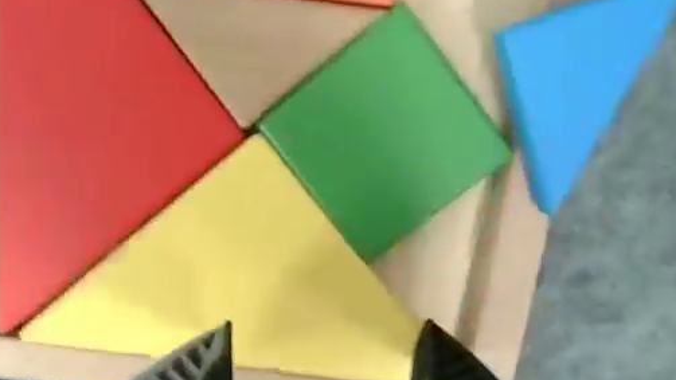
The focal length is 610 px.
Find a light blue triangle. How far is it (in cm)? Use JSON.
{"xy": [570, 70], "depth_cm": 10.9}
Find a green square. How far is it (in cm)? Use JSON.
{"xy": [382, 149], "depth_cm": 12.2}
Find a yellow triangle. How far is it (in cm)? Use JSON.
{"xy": [249, 270], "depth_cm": 13.1}
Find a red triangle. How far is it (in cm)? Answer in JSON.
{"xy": [88, 122], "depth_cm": 12.4}
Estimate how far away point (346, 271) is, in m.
0.13
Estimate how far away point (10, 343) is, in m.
0.14
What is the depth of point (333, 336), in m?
0.14
